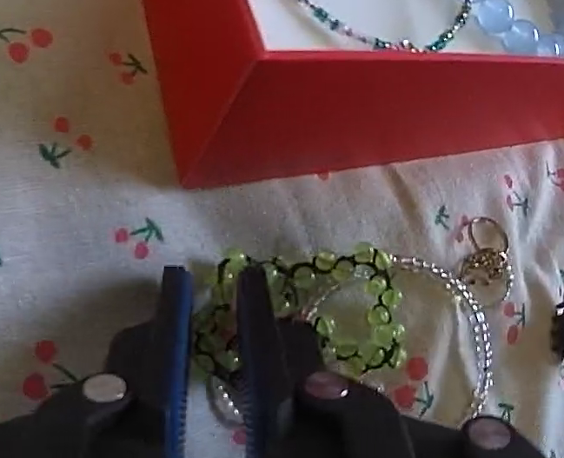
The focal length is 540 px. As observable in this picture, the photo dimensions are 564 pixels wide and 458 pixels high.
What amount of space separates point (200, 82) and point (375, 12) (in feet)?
0.18

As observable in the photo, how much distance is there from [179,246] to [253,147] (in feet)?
0.10

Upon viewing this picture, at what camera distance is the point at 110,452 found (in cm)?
7.0

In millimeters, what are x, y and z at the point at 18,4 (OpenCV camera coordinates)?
(-70, -59, 121)

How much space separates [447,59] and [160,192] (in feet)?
0.25

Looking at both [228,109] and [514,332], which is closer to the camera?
[228,109]

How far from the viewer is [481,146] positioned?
0.569ft

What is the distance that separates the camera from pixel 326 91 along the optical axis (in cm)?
10.4

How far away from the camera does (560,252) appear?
18.0 cm

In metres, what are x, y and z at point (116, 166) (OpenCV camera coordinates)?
(-0.040, -0.015, 0.126)

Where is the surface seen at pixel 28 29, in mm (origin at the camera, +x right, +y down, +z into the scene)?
(-65, -51, 120)

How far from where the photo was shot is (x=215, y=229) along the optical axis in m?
0.14

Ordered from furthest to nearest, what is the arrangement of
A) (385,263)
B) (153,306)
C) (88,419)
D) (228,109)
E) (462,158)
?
(462,158)
(385,263)
(153,306)
(228,109)
(88,419)

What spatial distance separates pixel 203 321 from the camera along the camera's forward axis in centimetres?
12.4

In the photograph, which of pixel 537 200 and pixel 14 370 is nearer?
pixel 14 370

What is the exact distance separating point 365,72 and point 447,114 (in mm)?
44

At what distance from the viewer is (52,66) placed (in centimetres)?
12.2

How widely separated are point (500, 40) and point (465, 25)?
0.01 m

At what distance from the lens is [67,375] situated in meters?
0.11

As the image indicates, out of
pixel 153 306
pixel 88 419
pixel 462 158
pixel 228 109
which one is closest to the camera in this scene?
pixel 88 419

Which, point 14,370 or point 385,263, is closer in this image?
point 14,370

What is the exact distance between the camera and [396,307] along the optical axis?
5.73 inches

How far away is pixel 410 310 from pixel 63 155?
0.333 feet
